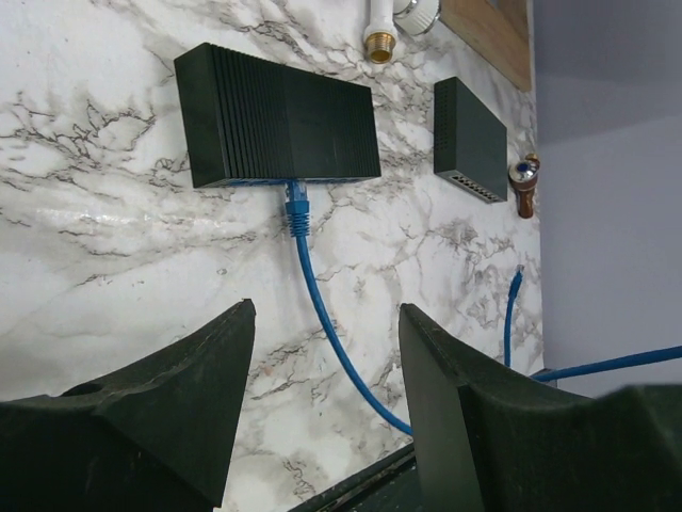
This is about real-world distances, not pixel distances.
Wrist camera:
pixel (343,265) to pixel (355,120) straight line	0.104 m.
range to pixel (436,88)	0.440 m.
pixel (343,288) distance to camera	0.312 m.
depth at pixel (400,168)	0.382 m.
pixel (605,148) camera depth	0.725 m.
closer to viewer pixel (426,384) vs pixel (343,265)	Pixel (426,384).
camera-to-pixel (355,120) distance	0.286 m.
